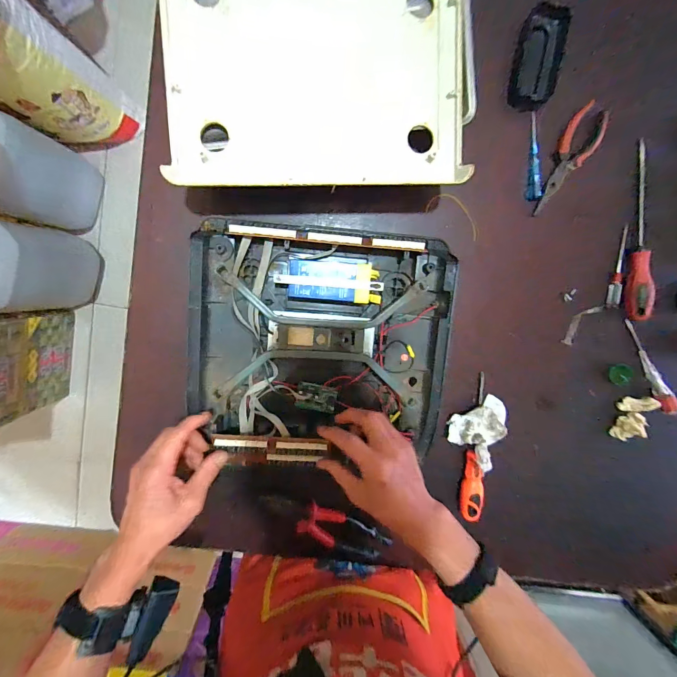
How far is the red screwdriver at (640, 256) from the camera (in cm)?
48.2
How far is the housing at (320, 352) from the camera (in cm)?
44.5
